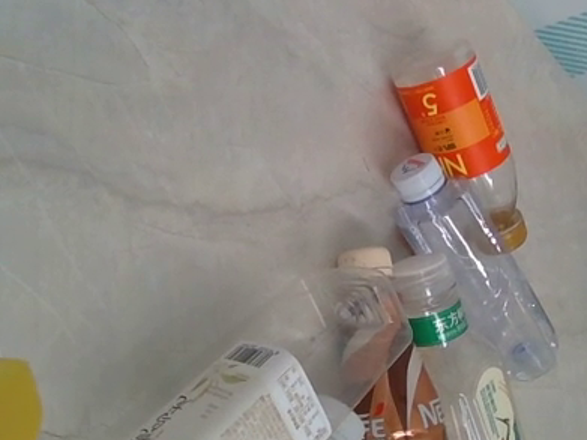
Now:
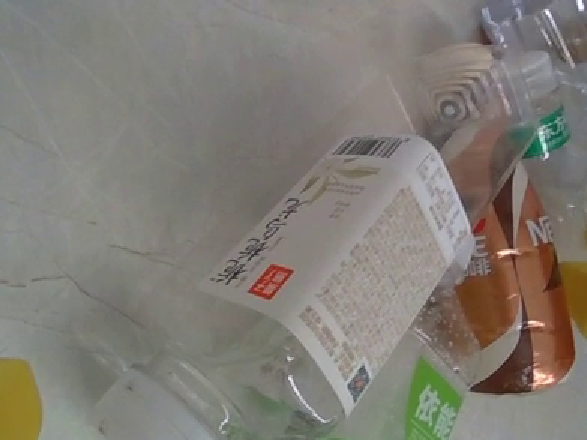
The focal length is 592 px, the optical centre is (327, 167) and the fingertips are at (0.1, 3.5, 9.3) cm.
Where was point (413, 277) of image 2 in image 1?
out of view
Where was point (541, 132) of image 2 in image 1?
[438, 324]
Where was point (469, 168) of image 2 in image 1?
[360, 362]
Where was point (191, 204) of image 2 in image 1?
[108, 394]
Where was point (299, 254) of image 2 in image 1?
out of view
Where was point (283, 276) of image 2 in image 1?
out of view
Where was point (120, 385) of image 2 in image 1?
out of view
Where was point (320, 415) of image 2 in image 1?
out of view
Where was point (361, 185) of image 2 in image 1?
[230, 391]
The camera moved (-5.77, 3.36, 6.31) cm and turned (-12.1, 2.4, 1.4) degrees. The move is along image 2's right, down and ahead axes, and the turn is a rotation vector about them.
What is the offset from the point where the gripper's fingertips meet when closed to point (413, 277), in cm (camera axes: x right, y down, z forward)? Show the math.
Same point in image 1: out of view, so can't triangulate
Estimated depth ≈ 18.1 cm
Right of the camera = (x − centre x) × depth ÷ focal length = (413 − 327) × 18.1 ÷ 592 = 2.6 cm
Down from the camera = (y − centre y) × depth ÷ focal length = (277 − 167) × 18.1 ÷ 592 = 3.4 cm
Offset = (right, down, depth) − fingertips = (2.6, 3.4, 18.1) − (0.1, 3.5, 9.3) = (2.5, -0.1, 8.8) cm
Would the fingertips close on that exact spot? no
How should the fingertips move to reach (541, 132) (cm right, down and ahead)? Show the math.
Same point in image 1: (438, 324)
Lens distortion: small
Corrected for the turn = (438, 324) rotated by (12.1, -2.4, -1.4) degrees = (411, 193)
Shift in x = 411 − 541 = -130 px
Pixels from centre = 411 − 327 = 84 px
Depth = (focal length × move right − pixels from centre × move ahead) ÷ shift = (592 × (-5.77) − 84 × 6.31) ÷ (-130) = (-3415.84 − 530.04) ÷ (-130) = -3945.88 ÷ (-130) = 30.4 cm
Right of the camera = (x − centre x) × depth ÷ focal length = (541 − 327) × 30.4 ÷ 592 = 11.0 cm
Down from the camera = (y − centre y) × depth ÷ focal length = (132 − 167) × 30.4 ÷ 592 = -1.8 cm
Offset = (right, down, depth) − fingertips = (11.0, -1.8, 30.4) − (0.1, 3.5, 9.3) = (10.9, -5.3, 21.1) cm
Would the fingertips close on that exact spot? no
